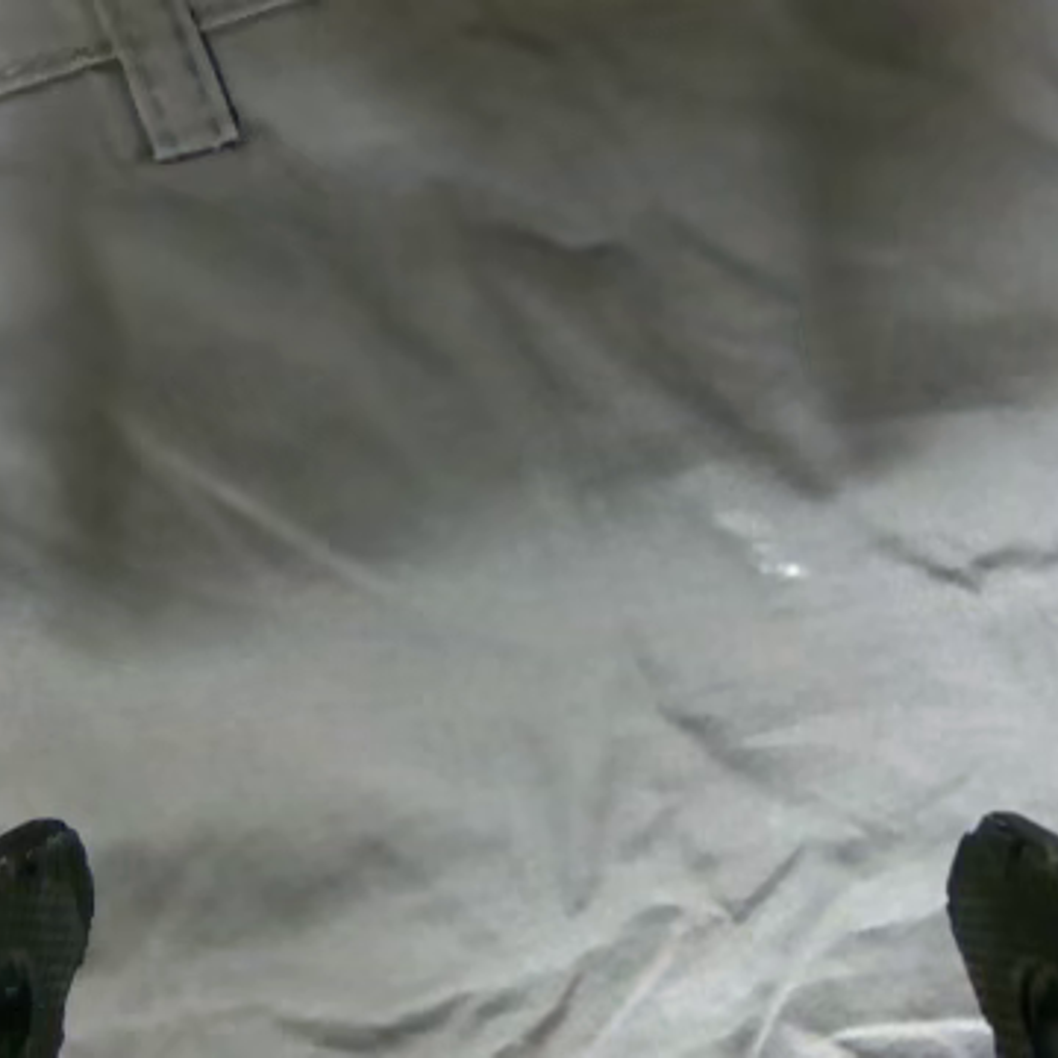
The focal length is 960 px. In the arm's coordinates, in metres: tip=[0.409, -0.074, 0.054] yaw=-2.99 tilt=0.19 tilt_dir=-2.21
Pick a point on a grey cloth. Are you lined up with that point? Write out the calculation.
Grey cloth: at (506, 465)
Going straight down, the gripper lands at: (469, 616)
Error right in the picture: about 0.006 m
Error up in the picture: about 0.025 m
Picture right, in the arm's axes = (cos(yaw), sin(yaw)) = (cos(-2.99), sin(-2.99)) = (-0.989, -0.151)
Picture up, in the arm's axes = (-sin(yaw), cos(yaw)) = (0.151, -0.989)
Move = error right * picture right + error up * picture up = 0.006 * (-0.989, -0.151) + 0.025 * (0.151, -0.989) = (-0.002, -0.026) m
New position = tip + move = (0.409, -0.074) + (-0.002, -0.026) = (0.407, -0.100) m
Distance to move = sqrt((-0.002)^2 + (-0.026)^2) = 0.026 m
Lined up (within 0.02 m)? 0.026 >= 0.02, so no
